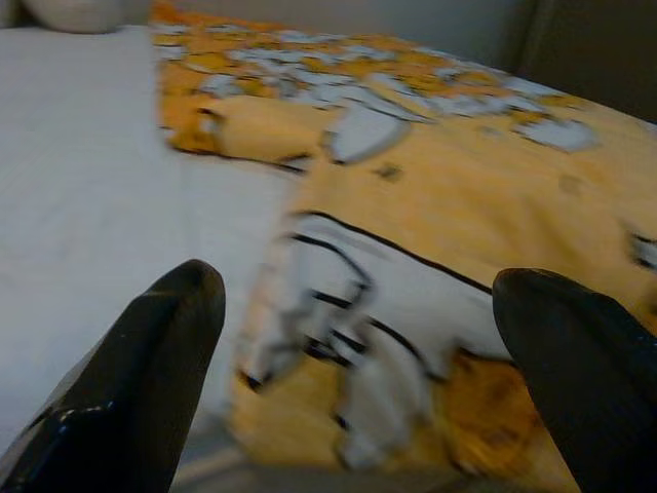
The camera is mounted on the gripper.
Input: Any idea how far pixel (194, 404) is from pixel (16, 118)?
[1] 39.8 cm
[2] 57.1 cm
[3] 19.3 cm
[4] 27.7 cm
Output: 2
Input: Depth of pixel (194, 404) from the viewer?
[1] 8.5 cm
[2] 5.7 cm
Output: 1
Input: distance camera pixel (606, 222)
[1] 78.8 cm
[2] 18.4 cm
[3] 162.9 cm
[4] 38.1 cm
Output: 4
Input: Give me the direct distance from pixel (399, 352) to pixel (509, 86).
[1] 73.7 cm
[2] 42.8 cm
[3] 126.8 cm
Output: 1
Input: closer to camera: pixel (358, 179) or pixel (399, 352)?
[1] pixel (358, 179)
[2] pixel (399, 352)
Output: 2
Input: distance from camera to pixel (509, 86)?
[1] 20.4 cm
[2] 41.4 cm
[3] 169.9 cm
[4] 83.9 cm
Output: 4
Input: Is pixel (75, 215) at a shallower depth than pixel (16, 118)?
[1] No
[2] Yes
Output: 2
